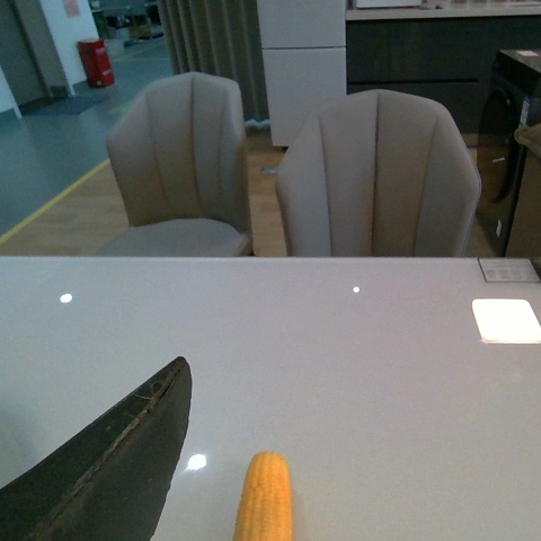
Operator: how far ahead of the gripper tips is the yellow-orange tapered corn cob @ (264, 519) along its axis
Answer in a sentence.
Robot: Along the tool axis, the yellow-orange tapered corn cob @ (264, 519) sits beyond the tool tip by 133 mm.
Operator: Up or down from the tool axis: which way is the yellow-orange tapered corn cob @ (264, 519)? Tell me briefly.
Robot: The gripper should go down.
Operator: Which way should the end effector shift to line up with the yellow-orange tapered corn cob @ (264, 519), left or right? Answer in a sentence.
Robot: To line up with the yellow-orange tapered corn cob @ (264, 519), the gripper must shift left.
